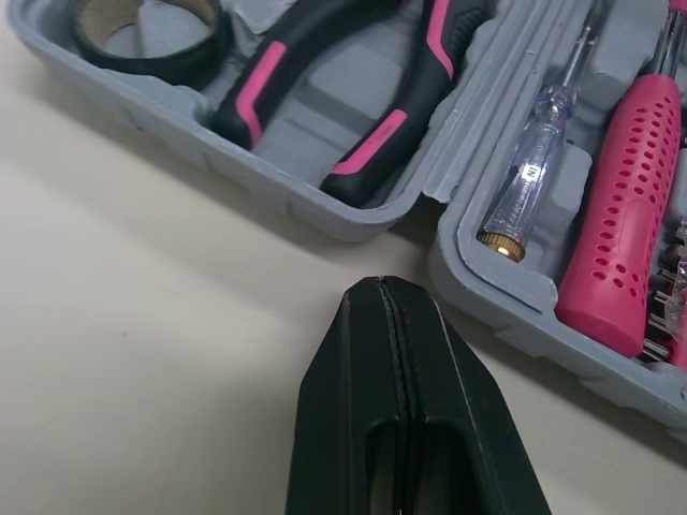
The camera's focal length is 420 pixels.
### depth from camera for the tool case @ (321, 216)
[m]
0.102m

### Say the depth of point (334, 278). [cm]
11.2cm

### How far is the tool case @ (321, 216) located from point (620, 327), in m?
0.074m

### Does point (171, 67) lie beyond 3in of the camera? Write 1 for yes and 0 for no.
1

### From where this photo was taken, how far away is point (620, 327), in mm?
96mm

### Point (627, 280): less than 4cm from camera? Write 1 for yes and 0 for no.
0

